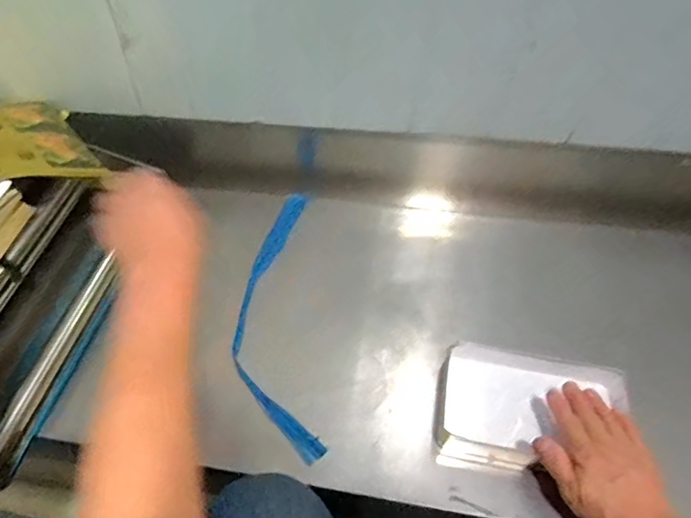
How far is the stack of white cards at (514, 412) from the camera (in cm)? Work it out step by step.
Edges: (439, 386), (629, 413)
Actual size: about 20.6 cm
Size in pixels = sqrt((629 - 439)^2 + (413 - 386)^2) = 192 px
Focal length: about 520 px
Distance = focal length * actual size / size in pixels = 520 * 20.6 / 192 = 55.8 cm
